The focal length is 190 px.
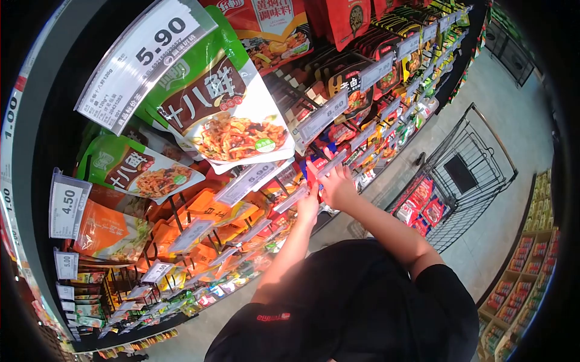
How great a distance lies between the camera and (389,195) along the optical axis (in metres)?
1.333

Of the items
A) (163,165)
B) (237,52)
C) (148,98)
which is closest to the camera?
(237,52)

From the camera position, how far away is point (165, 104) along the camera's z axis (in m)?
0.165

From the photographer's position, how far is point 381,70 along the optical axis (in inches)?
9.48

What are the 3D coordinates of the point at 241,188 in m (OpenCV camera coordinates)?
(-0.060, 0.004, 0.266)

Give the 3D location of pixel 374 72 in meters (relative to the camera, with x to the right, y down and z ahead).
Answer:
(0.151, -0.186, 0.237)

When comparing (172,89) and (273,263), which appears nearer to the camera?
(172,89)

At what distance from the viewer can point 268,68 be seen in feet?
0.924

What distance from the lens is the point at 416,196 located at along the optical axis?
2.876ft

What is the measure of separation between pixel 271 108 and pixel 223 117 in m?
0.055

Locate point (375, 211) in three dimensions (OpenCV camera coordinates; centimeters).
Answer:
(21.6, 6.0, 39.2)

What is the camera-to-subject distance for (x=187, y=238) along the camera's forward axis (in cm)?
28.2

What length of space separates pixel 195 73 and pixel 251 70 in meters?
0.056

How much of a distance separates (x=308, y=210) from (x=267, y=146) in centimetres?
30.4

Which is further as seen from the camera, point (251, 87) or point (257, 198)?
point (257, 198)

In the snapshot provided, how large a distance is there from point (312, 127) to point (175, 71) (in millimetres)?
200

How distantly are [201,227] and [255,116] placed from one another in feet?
0.674

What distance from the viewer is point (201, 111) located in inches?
7.12

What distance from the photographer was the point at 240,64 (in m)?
0.143

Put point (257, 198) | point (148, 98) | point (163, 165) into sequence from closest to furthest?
point (148, 98) → point (163, 165) → point (257, 198)

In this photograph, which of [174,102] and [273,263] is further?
[273,263]

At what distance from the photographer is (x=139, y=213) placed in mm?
320

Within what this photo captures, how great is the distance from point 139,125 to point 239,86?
0.590 feet
